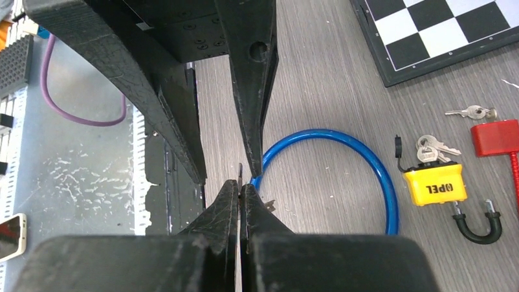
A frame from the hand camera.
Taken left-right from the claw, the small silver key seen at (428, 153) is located 18.9 cm right.
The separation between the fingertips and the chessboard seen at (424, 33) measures 29.8 cm.
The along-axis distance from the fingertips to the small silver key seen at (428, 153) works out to 10.1 cm.
